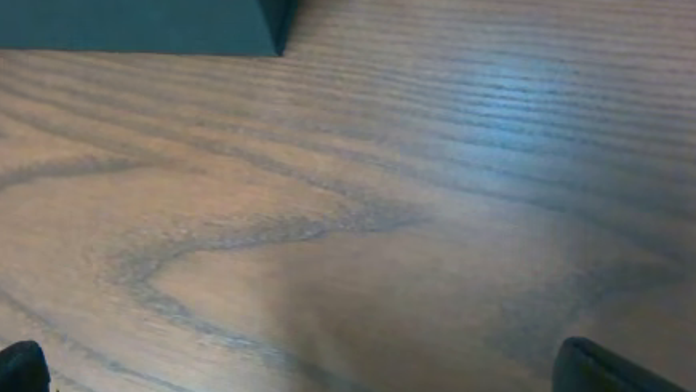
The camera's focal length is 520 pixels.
How far is the spot at pixel 306,212 from where the picture was taken? Use centimeters. Roughly is fine. Say it as you would aloud. Answer: Nineteen centimetres.
How far is the spot at pixel 268,5 from where the picture was taken? Use centimeters. Roughly is fine. Say it as you would aloud. Answer: Twenty-one centimetres.
How far is the spot at pixel 288,360 from where the picture was taken? Use centimeters. Roughly is fine. Say it as you would aloud. Answer: Seventeen centimetres.
How far is the spot at pixel 117,386 from where the picture was taken? Use centimeters. Roughly is fine. Say it as you would aloud. Answer: Seventeen centimetres.
How far is the spot at pixel 298,319 from where the picture was taken? Use centimeters. Roughly is fine. Say it as you would aloud. Answer: Eighteen centimetres.
How far is the spot at pixel 224,42 from where the picture was taken? Use centimeters. Roughly is fine. Say it as you would aloud. Answer: Twenty-two centimetres.
Estimate the camera's range to the spot at pixel 352,100. Use centimeters. Roughly is fine. Say it as you would aloud. Answer: Twenty-one centimetres.
